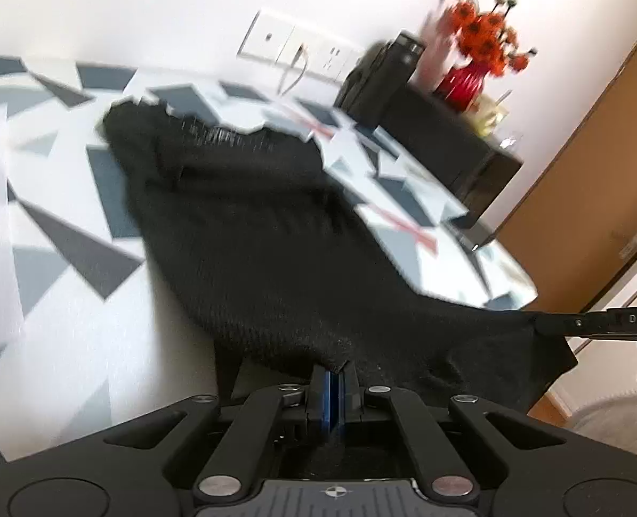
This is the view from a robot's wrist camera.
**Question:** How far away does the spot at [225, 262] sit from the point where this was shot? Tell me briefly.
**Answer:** I'd estimate 32.3 centimeters.

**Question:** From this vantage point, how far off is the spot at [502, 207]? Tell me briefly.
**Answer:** It's about 222.6 centimeters away.

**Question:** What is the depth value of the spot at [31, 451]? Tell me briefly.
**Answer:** About 15.4 centimeters from the camera.

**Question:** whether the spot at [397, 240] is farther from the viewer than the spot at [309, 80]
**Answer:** nope

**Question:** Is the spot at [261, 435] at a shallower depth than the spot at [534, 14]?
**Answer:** yep

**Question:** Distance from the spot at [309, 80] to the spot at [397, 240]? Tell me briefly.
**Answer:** About 47.1 centimeters, straight-line.

